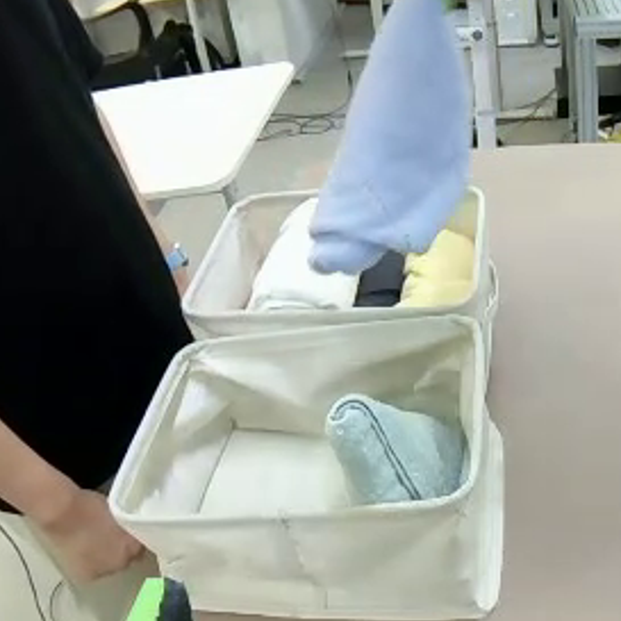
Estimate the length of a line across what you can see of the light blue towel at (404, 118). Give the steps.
Physical span ≈ 8.8 cm
Edge pixels: (352, 101), (469, 141)
Span in pixels = √((469 - 352)² + (141 - 101)²) = 124 px
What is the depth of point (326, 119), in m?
3.678
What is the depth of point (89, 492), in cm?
82.6
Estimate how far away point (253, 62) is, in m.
3.756
